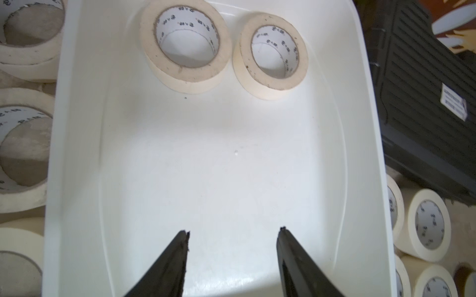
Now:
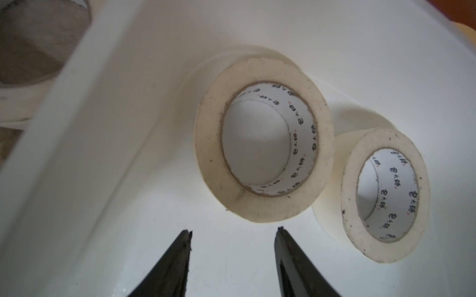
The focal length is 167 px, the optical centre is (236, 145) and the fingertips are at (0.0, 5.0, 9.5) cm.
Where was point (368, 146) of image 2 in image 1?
[252, 27]
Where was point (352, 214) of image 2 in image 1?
[253, 67]
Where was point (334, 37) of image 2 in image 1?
out of view
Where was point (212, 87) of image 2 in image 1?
[142, 17]
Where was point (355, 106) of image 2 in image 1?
[244, 12]
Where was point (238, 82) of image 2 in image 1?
[156, 11]
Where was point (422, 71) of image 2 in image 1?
out of view
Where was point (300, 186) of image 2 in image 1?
[214, 58]
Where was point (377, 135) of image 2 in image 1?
[256, 20]
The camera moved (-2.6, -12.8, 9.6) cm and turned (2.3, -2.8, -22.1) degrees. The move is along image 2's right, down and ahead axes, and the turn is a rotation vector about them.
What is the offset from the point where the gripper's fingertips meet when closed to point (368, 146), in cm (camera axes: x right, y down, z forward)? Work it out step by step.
Same point in image 1: (252, 27)
Lens distortion: small, but non-square pixels can throw off triangulation
Estimated depth ≈ 14.8 cm
Right of the camera = (x − centre x) × depth ÷ focal length = (368 − 236) × 14.8 ÷ 167 = 11.7 cm
Down from the camera = (y − centre y) × depth ÷ focal length = (146 − 145) × 14.8 ÷ 167 = 0.1 cm
Offset = (right, down, depth) − fingertips = (11.7, 0.1, 14.8) − (0.0, 5.0, 9.5) = (11.7, -4.9, 5.3) cm
Between the fingers? no
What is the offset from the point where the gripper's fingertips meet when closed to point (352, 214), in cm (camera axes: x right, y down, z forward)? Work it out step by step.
Same point in image 1: (253, 67)
Lens distortion: small, but non-square pixels can throw off triangulation
Estimated depth ≈ 13.8 cm
Right of the camera ≈ 9.6 cm
Down from the camera ≈ 5.4 cm
Offset = (right, down, depth) − fingertips = (9.6, 5.4, 13.8) − (0.0, 5.0, 9.5) = (9.6, 0.4, 4.3) cm
Between the fingers? no
